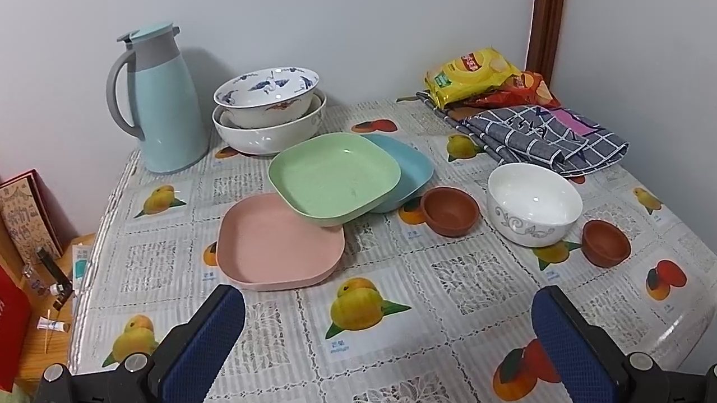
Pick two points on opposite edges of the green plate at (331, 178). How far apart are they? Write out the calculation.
Real size ≈ 13.5 cm
Opposite edges: (286, 201), (385, 151)
Size in the image = √((385 − 286)² + (201 − 151)²) = 111 px
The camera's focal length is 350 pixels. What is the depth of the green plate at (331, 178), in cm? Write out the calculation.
Distance = focal length × real size / size in the image = 350 × 13.5 / 111 = 42.6 cm
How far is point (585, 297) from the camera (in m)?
0.330
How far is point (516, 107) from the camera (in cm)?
59.8
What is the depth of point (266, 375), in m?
0.258
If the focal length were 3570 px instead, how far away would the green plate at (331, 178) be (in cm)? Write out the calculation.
Distance = focal length × real size / size in the image = 3570 × 13.5 / 111 = 434.2 cm
